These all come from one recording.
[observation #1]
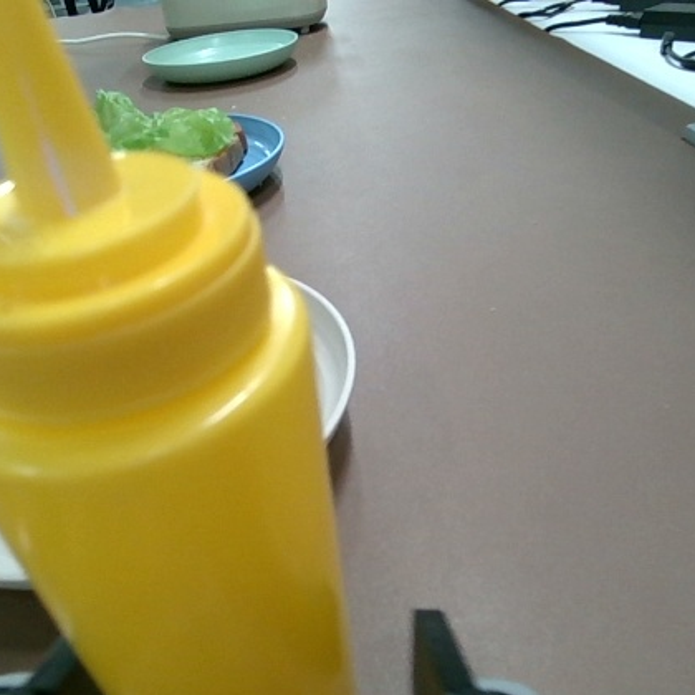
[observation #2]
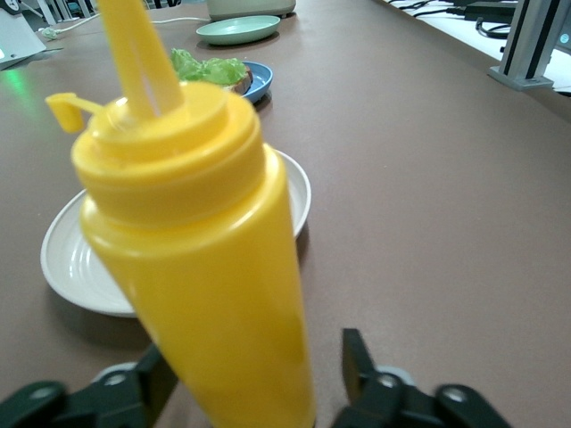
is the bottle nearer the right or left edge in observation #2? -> left
